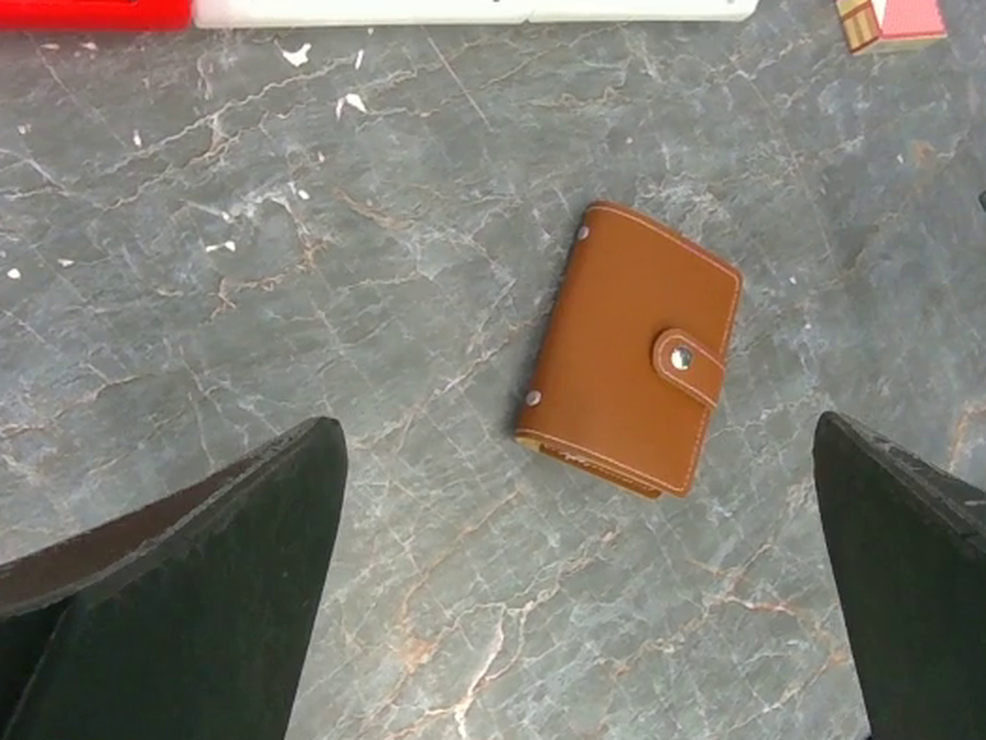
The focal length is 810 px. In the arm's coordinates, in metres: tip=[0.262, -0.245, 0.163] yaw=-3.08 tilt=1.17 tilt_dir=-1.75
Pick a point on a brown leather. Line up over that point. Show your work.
Brown leather: at (626, 384)
Spot straight below the gripper: (358, 477)
Gap right in the image ≈ 0.097 m
Gap up in the image ≈ 0.037 m
Image right, in the arm's axes = (cos(yaw), sin(yaw)) = (cos(-3.08), sin(-3.08)) = (-0.998, -0.062)
Image up, in the arm's axes = (-sin(yaw), cos(yaw)) = (0.062, -0.998)
Move = gap right * image right + gap up * image up = 0.097 * (-0.998, -0.062) + 0.037 * (0.062, -0.998) = (-0.095, -0.043) m
New position = tip + move = (0.262, -0.245) + (-0.095, -0.043) = (0.167, -0.288) m
Length of the move = sqrt((-0.095)^2 + (-0.043)^2) = 0.104 m
Lined up already (within 0.02 m)? 0.104 >= 0.02, so no
